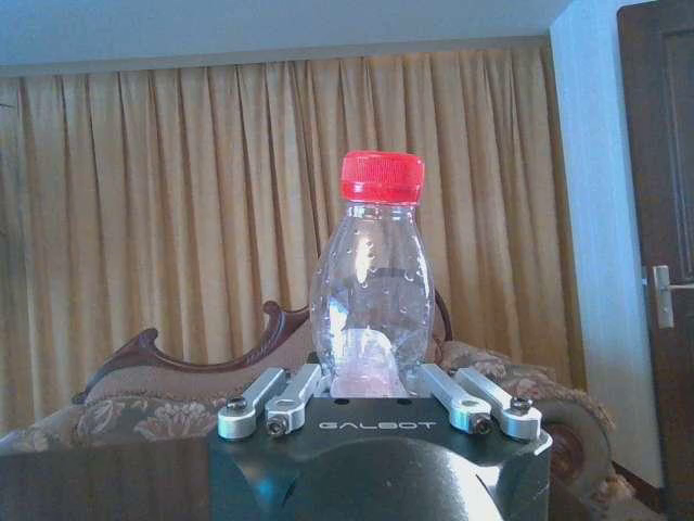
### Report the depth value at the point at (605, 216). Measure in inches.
That's 74.5in.

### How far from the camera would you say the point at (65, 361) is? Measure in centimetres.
It's 243.2cm away.

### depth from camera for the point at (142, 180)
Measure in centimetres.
That's 246.6cm.

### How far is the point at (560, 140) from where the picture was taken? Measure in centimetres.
I'd estimate 256.1cm.

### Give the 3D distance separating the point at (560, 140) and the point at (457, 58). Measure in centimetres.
About 80.8cm apart.

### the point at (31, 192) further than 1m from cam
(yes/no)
yes

